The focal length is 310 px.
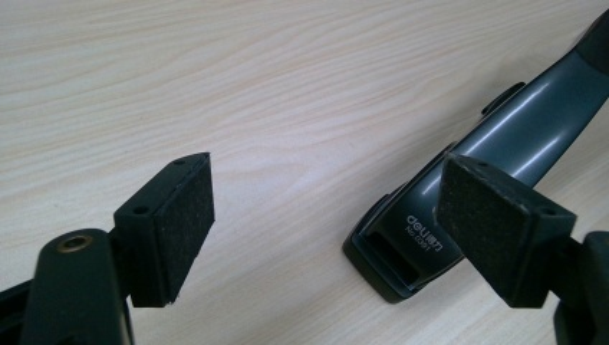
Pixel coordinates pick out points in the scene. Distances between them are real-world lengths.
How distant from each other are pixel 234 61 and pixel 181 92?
0.051m

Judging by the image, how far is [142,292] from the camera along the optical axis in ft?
0.246

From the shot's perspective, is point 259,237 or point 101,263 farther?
point 259,237

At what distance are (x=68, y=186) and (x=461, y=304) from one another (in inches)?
9.58

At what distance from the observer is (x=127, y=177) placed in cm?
18.9

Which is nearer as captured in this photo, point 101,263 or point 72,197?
point 101,263

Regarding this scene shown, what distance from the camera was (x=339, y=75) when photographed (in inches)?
10.26

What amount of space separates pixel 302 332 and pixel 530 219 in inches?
5.16

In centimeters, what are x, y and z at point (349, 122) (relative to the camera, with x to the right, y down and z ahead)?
(3.4, -3.8, 23.8)

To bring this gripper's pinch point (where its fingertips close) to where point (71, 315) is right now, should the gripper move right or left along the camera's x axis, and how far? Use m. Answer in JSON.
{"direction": "left", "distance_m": 0.049}

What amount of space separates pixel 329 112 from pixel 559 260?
0.186m

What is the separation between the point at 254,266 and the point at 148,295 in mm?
105

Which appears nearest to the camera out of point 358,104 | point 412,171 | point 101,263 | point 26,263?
point 101,263

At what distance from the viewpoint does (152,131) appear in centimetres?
20.7

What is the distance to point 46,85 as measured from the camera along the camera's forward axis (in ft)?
0.690

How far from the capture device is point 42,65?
0.218 meters

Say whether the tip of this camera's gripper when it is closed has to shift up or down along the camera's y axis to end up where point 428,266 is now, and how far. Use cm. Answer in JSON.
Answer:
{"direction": "down", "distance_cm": 4.4}

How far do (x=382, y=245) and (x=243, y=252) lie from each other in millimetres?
78

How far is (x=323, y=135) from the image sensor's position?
22.8 centimetres

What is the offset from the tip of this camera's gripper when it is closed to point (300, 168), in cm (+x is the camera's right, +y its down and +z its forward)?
(-1.2, -0.5, 10.0)

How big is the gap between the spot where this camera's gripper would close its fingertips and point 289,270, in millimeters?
88

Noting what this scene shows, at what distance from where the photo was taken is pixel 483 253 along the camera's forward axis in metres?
0.086

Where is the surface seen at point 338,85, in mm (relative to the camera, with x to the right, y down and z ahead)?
(27, -71, 254)

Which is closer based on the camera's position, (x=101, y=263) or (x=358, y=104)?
(x=101, y=263)

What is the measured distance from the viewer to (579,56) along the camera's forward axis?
19.5 cm

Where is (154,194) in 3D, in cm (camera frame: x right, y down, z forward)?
(-3.8, 0.6, 7.8)

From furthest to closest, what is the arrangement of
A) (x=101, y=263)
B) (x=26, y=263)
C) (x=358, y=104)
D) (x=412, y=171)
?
(x=358, y=104), (x=412, y=171), (x=26, y=263), (x=101, y=263)
